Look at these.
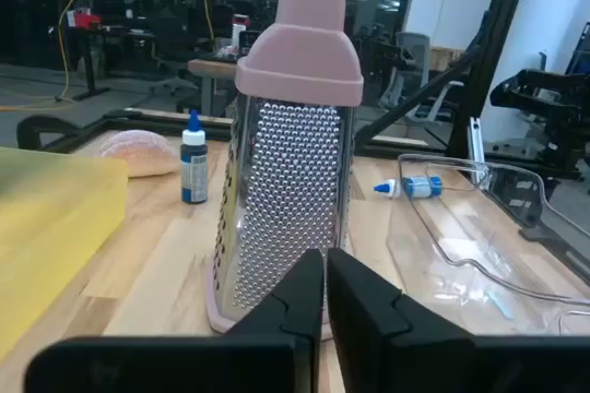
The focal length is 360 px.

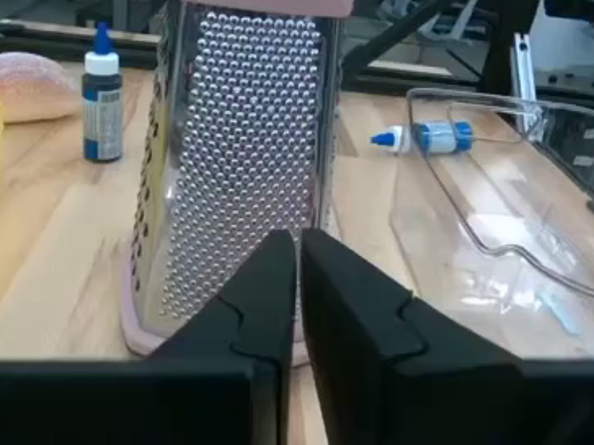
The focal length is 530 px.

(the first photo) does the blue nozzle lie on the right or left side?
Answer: Left
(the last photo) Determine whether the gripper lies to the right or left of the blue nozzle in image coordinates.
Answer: Right
